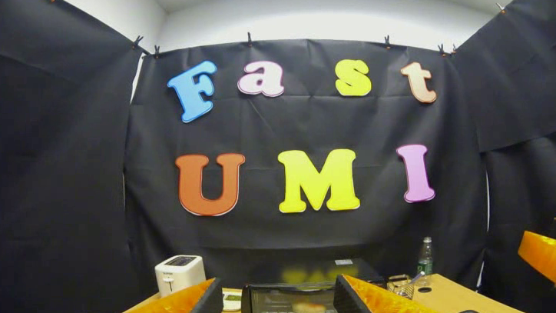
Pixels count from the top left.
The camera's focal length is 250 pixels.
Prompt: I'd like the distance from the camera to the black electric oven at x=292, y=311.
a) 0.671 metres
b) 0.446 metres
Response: b)

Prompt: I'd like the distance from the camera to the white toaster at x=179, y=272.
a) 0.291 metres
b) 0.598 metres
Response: b)

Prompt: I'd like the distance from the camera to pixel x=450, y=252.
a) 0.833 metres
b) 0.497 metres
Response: a)

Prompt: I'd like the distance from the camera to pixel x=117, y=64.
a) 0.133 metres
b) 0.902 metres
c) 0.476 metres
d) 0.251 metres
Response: b)

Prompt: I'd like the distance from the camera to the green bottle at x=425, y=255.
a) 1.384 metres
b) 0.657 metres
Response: b)

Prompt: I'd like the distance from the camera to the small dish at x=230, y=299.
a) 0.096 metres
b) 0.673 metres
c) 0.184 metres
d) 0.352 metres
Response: b)

